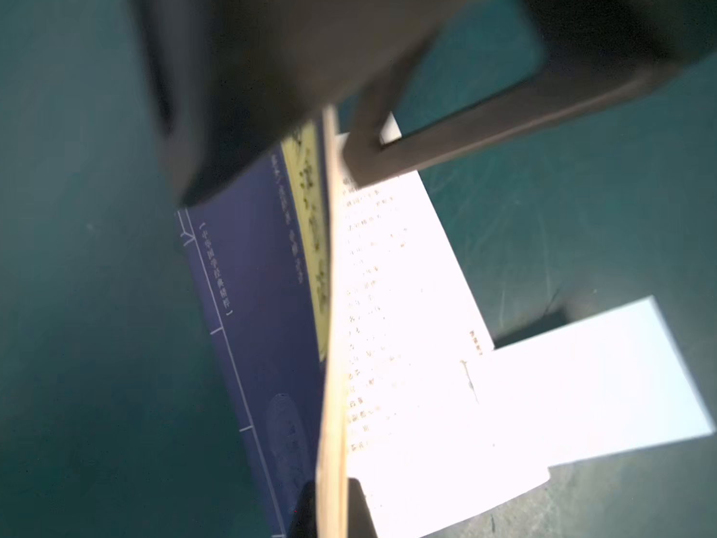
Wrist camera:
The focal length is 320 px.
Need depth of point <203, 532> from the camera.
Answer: That's 15.2 centimetres.
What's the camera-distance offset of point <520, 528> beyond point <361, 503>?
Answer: By about 7.0 centimetres.
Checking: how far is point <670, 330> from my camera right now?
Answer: Roughly 15.7 centimetres.
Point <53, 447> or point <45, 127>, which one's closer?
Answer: It looks like point <53, 447> is nearer.
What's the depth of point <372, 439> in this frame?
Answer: Estimated at 15.0 centimetres.
